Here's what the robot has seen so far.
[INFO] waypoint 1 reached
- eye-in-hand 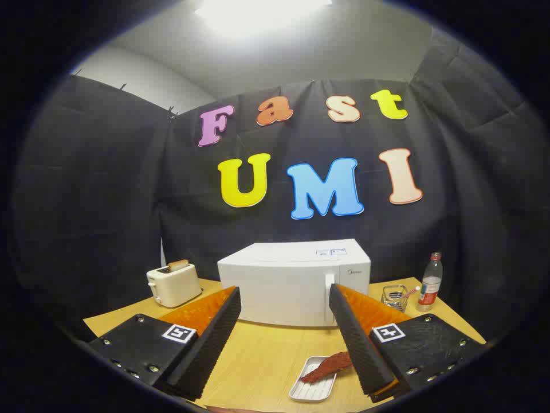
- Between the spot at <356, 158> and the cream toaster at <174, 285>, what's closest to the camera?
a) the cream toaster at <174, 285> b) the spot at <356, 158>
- a
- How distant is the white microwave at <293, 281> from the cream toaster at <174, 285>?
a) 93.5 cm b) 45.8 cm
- b
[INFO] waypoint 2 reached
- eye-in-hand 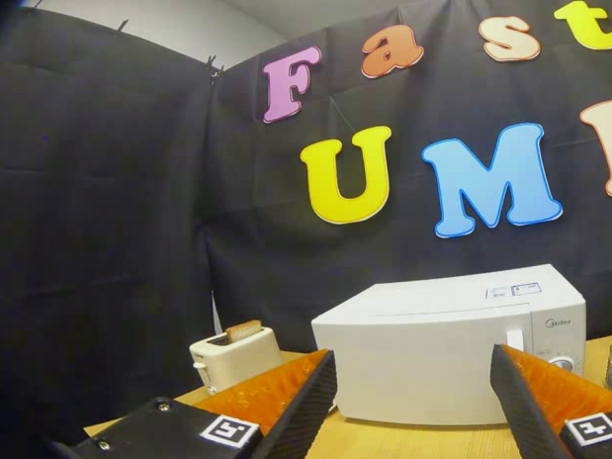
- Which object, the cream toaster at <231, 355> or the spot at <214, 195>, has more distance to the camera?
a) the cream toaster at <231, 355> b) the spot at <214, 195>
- b
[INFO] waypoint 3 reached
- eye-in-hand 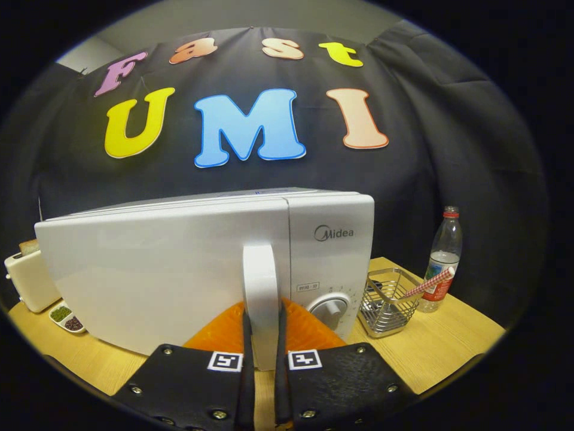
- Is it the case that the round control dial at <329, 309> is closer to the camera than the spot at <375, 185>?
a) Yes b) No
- a
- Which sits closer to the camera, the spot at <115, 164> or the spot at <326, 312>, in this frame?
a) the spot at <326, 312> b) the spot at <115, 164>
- a
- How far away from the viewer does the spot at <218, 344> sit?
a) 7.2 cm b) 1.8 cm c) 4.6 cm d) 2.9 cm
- a
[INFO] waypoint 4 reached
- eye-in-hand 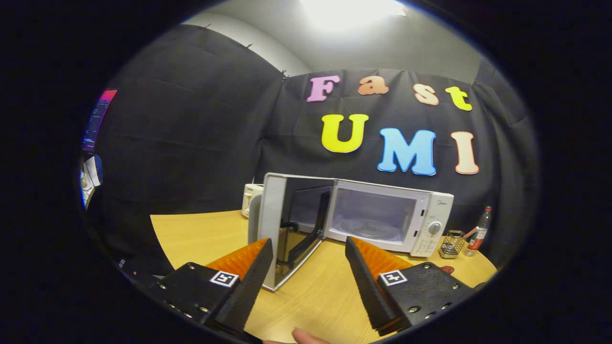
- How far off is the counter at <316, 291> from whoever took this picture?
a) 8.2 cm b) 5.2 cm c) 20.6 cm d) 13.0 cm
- c
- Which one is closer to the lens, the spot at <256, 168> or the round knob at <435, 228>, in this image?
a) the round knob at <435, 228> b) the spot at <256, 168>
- a
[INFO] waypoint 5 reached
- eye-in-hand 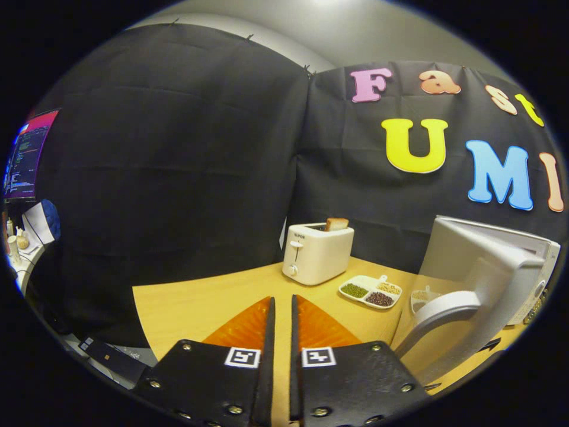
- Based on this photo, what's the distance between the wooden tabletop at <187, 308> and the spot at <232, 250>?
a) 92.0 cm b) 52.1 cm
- b
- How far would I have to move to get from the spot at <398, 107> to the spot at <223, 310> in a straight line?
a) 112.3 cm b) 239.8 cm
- a
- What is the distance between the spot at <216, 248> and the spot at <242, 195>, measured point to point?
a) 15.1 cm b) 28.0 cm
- b
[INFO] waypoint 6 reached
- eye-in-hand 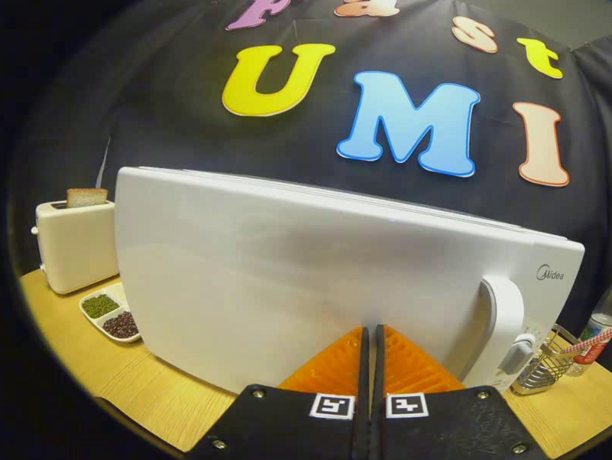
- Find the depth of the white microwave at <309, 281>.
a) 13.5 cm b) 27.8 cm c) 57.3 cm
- a
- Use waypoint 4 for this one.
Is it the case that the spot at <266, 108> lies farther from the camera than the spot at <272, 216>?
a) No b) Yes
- b
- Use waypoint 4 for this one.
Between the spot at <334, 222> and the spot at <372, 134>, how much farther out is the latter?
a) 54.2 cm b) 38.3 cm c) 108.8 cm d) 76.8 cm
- b
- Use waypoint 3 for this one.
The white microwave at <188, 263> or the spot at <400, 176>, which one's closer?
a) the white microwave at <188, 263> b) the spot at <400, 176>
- a
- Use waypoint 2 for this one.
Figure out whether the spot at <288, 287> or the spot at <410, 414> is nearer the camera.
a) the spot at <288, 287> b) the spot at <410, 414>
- b
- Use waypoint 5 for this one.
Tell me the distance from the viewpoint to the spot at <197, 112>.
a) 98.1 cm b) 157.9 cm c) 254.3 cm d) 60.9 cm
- d
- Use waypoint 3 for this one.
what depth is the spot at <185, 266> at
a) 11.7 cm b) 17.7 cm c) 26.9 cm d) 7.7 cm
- a
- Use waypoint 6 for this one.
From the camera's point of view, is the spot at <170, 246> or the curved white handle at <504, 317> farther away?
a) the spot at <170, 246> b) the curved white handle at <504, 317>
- a
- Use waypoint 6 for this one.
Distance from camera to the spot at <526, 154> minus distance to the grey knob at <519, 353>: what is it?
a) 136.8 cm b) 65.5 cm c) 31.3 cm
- c
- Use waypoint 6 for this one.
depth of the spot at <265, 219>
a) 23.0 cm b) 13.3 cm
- b
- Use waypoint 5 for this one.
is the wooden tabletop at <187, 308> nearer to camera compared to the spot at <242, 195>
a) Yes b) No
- a
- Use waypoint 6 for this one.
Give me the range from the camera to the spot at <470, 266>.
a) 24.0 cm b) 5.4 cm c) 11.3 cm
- c
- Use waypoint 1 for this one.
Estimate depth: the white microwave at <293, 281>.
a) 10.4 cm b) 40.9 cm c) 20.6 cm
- b
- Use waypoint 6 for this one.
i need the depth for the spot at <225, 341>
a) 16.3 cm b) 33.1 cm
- a
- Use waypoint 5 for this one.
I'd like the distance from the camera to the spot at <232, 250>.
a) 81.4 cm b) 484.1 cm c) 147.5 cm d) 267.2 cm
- a
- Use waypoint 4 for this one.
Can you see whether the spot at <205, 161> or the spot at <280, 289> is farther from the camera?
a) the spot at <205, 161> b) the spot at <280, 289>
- a
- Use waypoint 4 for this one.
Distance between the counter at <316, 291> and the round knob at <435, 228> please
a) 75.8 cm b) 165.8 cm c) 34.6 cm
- c
